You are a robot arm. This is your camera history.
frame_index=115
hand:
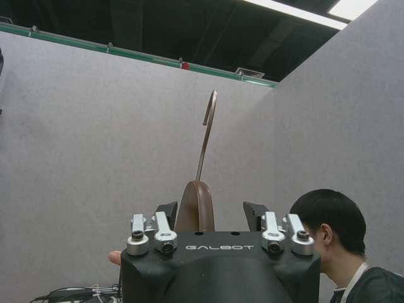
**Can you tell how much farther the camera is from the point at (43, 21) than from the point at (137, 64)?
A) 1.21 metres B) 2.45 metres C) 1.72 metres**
B

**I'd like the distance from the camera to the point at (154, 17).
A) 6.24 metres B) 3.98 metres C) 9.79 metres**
B

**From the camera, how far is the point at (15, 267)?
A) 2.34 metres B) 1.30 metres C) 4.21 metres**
B

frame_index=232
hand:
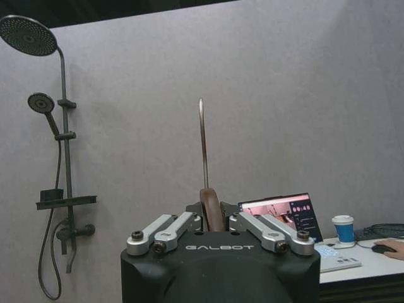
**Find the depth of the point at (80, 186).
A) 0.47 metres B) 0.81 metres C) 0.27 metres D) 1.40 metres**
D

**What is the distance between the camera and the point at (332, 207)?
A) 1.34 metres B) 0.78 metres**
A

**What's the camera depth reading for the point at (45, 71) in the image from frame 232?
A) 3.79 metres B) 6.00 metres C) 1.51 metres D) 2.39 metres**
C

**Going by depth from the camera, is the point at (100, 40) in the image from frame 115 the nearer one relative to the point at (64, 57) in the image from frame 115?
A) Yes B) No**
B

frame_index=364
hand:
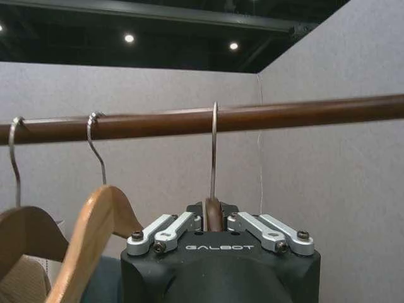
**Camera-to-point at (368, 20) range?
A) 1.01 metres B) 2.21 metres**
A

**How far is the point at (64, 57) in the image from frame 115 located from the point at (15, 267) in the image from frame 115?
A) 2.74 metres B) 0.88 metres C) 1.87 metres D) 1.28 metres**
D

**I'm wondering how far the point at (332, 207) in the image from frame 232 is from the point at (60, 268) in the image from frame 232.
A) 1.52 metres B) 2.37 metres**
A

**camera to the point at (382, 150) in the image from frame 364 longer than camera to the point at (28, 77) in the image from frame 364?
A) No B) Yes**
A

